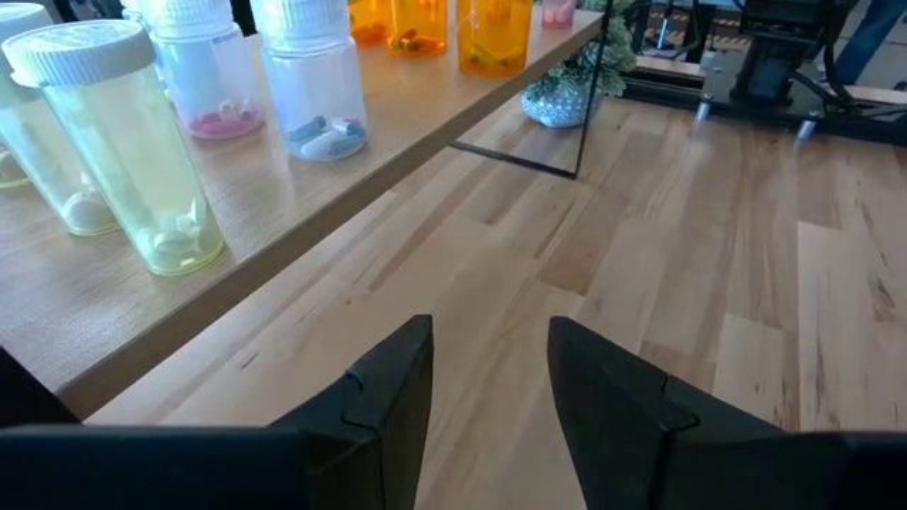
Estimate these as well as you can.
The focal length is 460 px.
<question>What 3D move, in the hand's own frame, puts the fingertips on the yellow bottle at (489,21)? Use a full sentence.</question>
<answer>In the end effector's own frame, reaching the yellow bottle at (489,21) takes a move of 0.007 m right, 0.092 m up and 0.181 m forward.</answer>
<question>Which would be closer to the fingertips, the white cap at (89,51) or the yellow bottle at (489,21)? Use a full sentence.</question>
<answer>Comparing the white cap at (89,51) with the yellow bottle at (489,21), the fingertips are nearer to the white cap.</answer>
